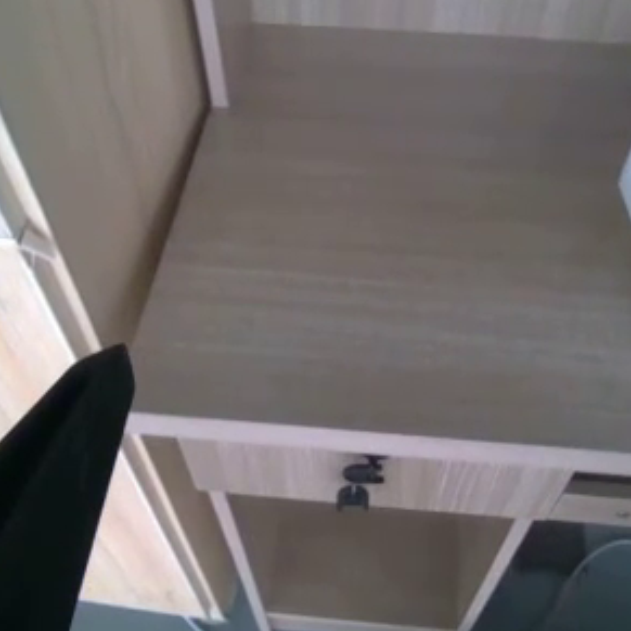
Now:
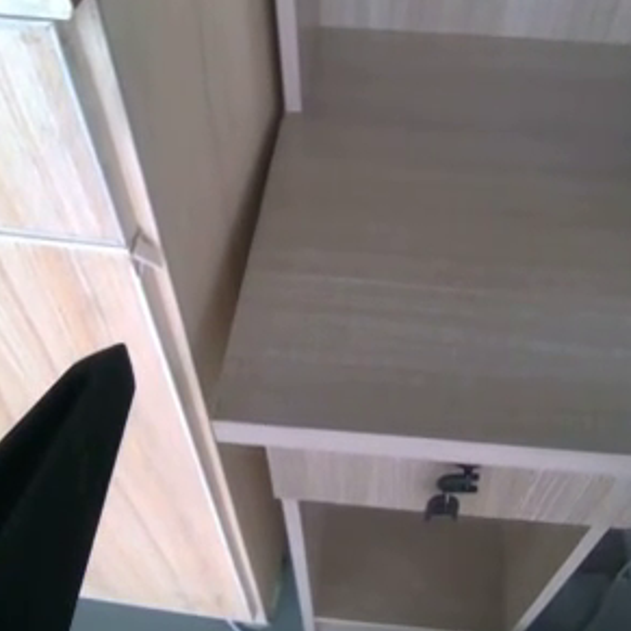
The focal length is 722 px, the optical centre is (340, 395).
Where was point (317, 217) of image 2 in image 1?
[234, 211]
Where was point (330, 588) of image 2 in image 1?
[283, 584]
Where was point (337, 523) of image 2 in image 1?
[289, 519]
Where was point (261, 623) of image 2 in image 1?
[216, 619]
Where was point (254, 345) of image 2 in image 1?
[161, 337]
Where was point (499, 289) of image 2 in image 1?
[410, 281]
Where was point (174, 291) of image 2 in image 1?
[74, 283]
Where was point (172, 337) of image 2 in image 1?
[77, 328]
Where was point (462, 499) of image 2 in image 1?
[371, 490]
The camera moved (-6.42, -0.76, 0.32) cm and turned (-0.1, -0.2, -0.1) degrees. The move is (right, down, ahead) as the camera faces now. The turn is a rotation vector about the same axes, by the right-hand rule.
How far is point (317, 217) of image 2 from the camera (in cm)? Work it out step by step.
In image 1: (234, 211)
Lens distortion: small
Without the rotation = (234, 211) rotated by (0.1, 0.2, 0.1) degrees = (237, 210)
Parallax in x = 237 - 317 = -80 px
Pixels from centre = 237 - 340 = -103 px
Depth = (focal length * move right - pixels from centre * move ahead) / parallax = (722 * (-6.42) - (-103) * 0.32) / (-80) = (-4635.24 - (-32.96)) / (-80) = -4602.28 / (-80) = 57.5 cm
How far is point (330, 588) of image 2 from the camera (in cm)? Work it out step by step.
In image 1: (283, 584)
Lens distortion: small
Without the rotation = (283, 584) rotated by (0.1, 0.2, 0.1) degrees = (285, 583)
Parallax in x = 285 - 330 = -45 px
Pixels from centre = 285 - 340 = -55 px
Depth = (focal length * move right - pixels from centre * move ahead) / parallax = (722 * (-6.42) - (-55) * 0.32) / (-45) = (-4635.24 - (-17.6)) / (-45) = -4617.64 / (-45) = 102.6 cm
